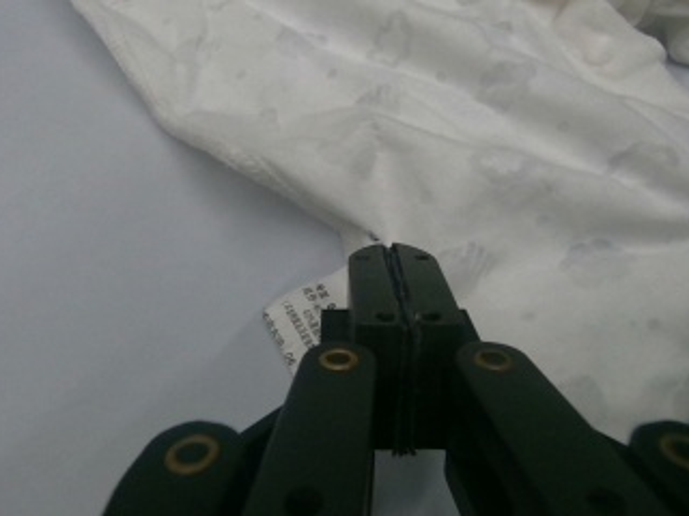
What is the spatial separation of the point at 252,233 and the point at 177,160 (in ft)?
0.122

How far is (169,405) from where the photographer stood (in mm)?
102

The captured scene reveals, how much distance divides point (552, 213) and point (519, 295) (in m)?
0.023

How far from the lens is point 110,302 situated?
0.370 ft

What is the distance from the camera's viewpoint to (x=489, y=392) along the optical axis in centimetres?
6.4

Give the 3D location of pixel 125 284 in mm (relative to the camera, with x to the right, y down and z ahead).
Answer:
(-54, 7, 115)

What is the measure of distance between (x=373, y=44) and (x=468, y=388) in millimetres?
120

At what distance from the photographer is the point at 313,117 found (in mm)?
125

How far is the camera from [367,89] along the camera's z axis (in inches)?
5.35

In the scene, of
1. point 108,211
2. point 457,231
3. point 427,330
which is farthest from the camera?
point 108,211

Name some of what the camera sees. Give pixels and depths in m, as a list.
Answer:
- small white care label [298,317]: 0.092 m

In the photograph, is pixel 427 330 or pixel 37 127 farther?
pixel 37 127

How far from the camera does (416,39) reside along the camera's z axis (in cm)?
14.4

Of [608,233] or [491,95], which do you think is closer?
[608,233]

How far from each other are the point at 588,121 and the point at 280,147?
0.259ft

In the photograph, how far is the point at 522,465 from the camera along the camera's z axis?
0.051m

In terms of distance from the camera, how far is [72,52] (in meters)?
0.152

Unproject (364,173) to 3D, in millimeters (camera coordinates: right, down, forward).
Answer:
(5, -20, 112)
